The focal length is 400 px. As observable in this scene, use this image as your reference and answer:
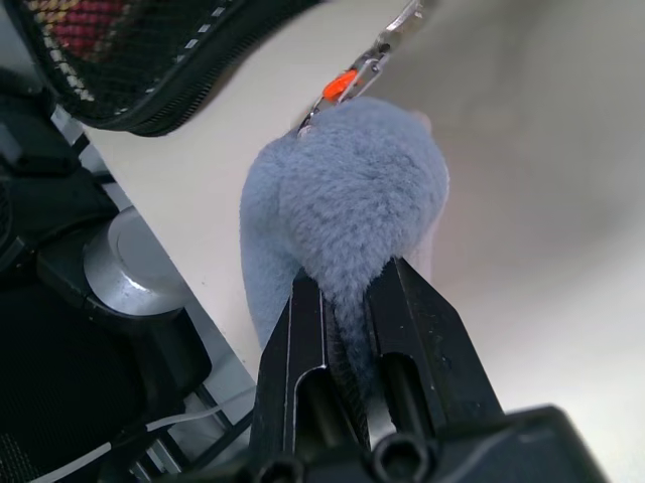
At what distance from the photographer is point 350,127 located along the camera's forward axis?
0.086m

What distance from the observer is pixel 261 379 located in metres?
0.068

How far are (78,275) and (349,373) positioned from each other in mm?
281

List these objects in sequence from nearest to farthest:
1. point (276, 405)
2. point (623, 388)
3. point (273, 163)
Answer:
point (276, 405) → point (273, 163) → point (623, 388)

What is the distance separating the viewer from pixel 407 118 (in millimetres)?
91

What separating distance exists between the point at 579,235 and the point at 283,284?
9.4cm

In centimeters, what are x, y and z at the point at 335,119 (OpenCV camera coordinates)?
(0.4, -2.7, 8.7)

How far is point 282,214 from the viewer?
8.5 centimetres

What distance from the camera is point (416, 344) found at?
6.3 cm

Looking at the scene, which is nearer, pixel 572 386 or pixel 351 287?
pixel 351 287

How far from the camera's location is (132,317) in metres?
0.290

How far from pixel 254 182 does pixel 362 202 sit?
2.8cm

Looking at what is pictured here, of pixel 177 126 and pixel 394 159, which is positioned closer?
pixel 394 159

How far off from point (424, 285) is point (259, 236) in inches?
1.64

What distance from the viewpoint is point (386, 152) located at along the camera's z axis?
0.276ft

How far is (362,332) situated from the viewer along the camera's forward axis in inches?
2.94

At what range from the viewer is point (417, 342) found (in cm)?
6.3

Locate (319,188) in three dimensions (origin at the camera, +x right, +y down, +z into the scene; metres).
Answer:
(0.000, -0.011, 0.081)

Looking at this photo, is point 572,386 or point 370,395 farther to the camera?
point 572,386

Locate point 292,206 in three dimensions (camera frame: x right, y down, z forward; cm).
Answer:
(-0.5, -0.7, 8.3)

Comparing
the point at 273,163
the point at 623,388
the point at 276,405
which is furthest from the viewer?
the point at 623,388

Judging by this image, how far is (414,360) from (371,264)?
0.022m
